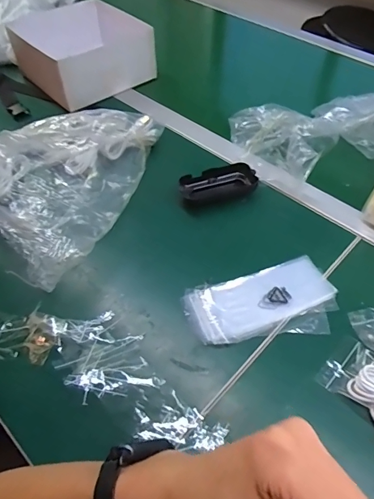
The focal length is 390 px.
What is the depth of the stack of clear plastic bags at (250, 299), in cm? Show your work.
Opposite edges: (191, 326), (332, 284)
Real size ≈ 17.0 cm
Size in pixels = √((332 - 191)² + (326 - 284)²) = 147 px
Distance = focal length × real size / size in pixels = 390 × 17.0 / 147 = 45.1 cm
